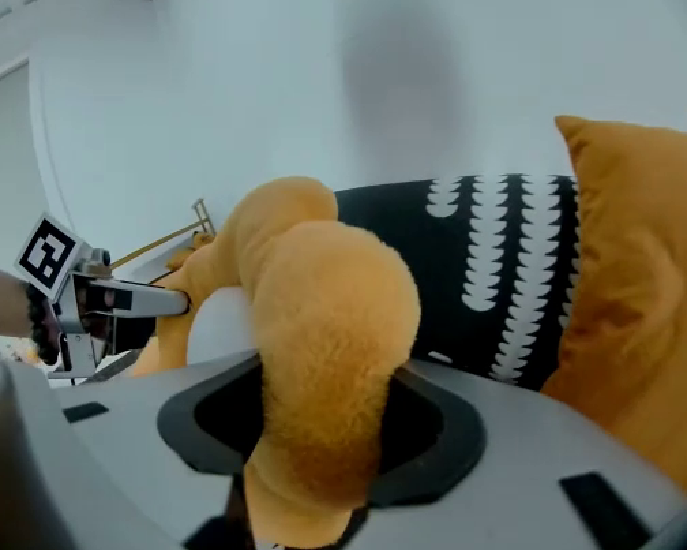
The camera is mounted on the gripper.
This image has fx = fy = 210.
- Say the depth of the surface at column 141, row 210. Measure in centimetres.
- 87.0cm
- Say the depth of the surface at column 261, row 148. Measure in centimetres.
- 60.3cm
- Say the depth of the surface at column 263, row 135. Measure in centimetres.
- 55.8cm
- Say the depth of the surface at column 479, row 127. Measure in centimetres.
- 23.1cm
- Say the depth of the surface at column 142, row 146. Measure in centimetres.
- 76.8cm
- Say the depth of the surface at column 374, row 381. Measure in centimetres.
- 9.1cm
